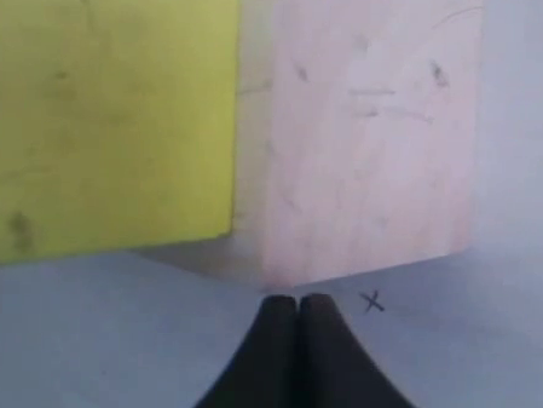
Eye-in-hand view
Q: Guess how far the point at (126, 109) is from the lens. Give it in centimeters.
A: 10 centimeters
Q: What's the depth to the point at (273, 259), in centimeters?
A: 12 centimeters
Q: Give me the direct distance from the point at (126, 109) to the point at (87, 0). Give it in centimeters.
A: 2 centimeters
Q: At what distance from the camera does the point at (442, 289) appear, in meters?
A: 0.18 meters
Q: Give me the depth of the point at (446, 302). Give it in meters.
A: 0.18 meters
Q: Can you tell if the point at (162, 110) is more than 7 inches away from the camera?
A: Nope
